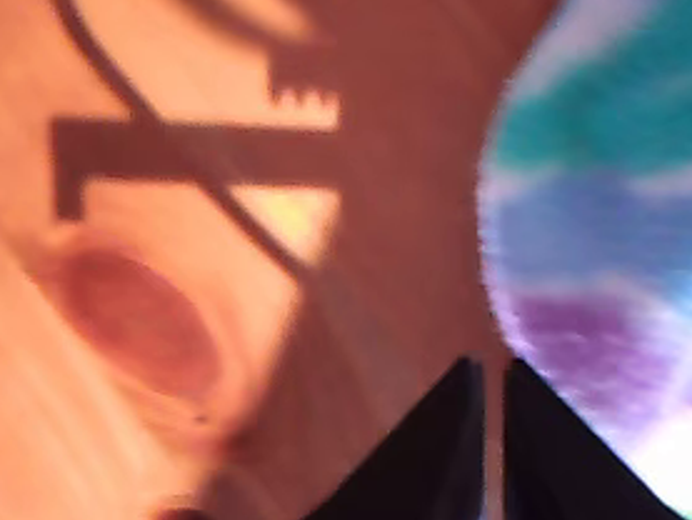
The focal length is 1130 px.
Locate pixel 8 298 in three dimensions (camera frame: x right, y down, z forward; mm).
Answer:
(-61, 7, 218)

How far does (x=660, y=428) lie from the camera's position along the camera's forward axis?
171 mm

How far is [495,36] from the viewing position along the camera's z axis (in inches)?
7.32

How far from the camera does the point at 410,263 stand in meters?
0.199

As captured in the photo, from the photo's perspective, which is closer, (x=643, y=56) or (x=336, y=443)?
(x=643, y=56)

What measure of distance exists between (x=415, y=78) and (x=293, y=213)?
0.107 feet

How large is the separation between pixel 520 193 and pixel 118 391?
0.288 feet

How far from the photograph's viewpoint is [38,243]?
0.703 ft

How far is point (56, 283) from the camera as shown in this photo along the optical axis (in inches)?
8.48

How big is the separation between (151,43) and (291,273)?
4.7 cm

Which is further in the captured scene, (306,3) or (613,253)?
(306,3)

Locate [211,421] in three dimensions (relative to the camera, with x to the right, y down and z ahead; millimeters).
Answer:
(-24, 29, 215)

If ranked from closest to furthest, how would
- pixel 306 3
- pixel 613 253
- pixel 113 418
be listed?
1. pixel 613 253
2. pixel 306 3
3. pixel 113 418

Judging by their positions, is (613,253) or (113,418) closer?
(613,253)

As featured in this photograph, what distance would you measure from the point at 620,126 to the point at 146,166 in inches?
3.36

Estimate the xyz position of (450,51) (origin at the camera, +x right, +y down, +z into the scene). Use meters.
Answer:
(0.017, -0.035, 0.188)

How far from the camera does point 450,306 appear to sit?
0.199 metres

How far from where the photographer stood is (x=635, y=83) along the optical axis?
0.168 meters

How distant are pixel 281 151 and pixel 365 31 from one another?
0.026 m

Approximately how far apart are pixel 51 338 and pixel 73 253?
17 mm

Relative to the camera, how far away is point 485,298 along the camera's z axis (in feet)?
0.647

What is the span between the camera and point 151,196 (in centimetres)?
20.7

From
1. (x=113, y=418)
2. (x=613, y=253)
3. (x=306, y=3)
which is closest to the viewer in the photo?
(x=613, y=253)
